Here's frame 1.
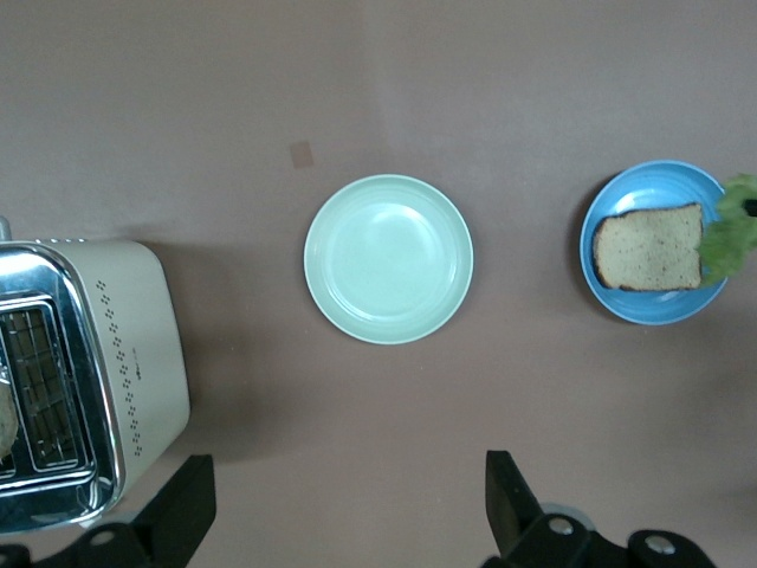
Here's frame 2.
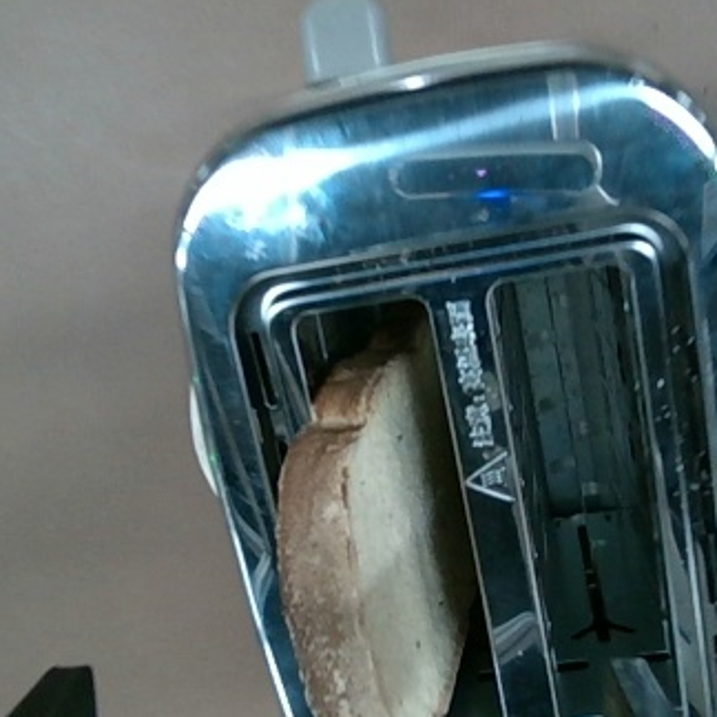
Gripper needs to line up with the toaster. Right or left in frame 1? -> left
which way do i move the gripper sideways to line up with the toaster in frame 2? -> right
